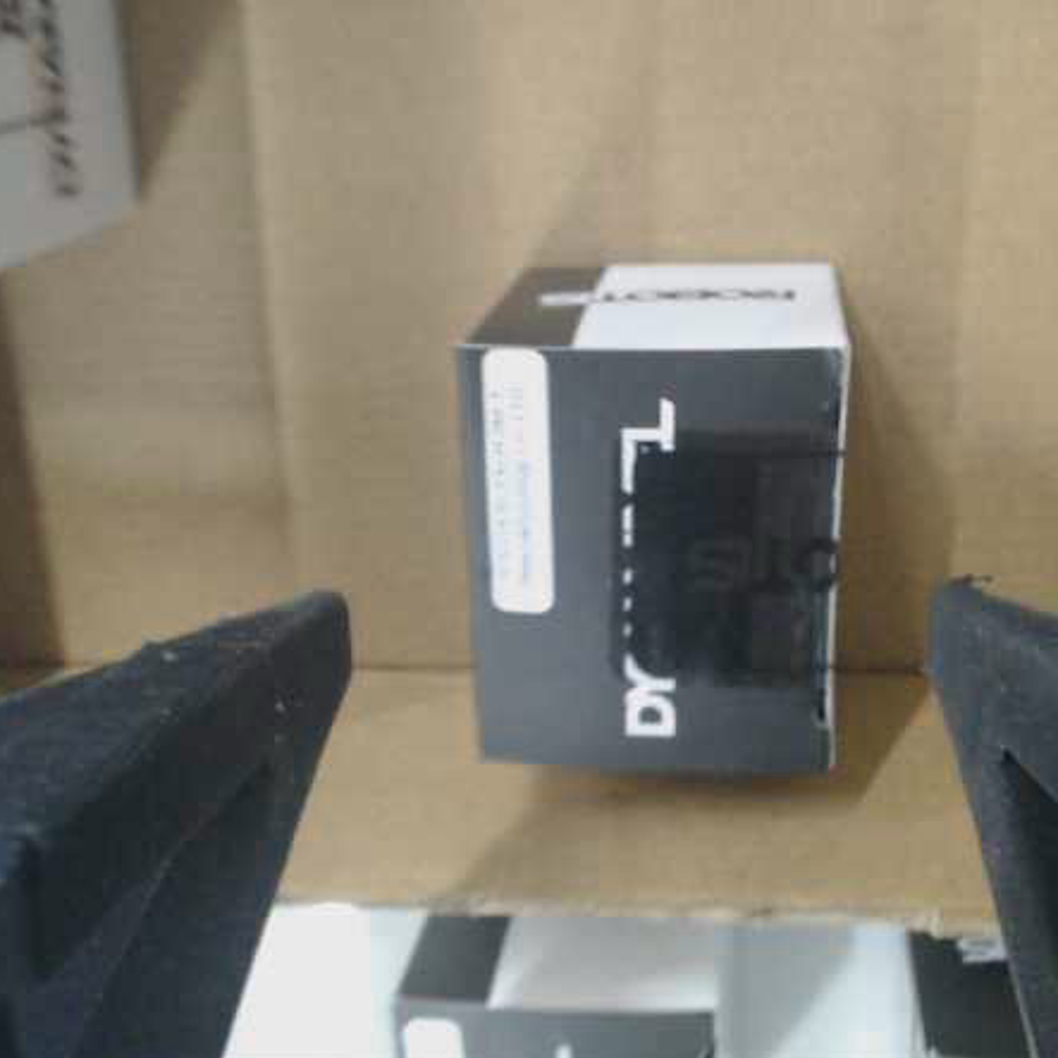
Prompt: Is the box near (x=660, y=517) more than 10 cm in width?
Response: no

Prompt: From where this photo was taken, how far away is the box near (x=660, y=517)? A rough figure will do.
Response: 8 in

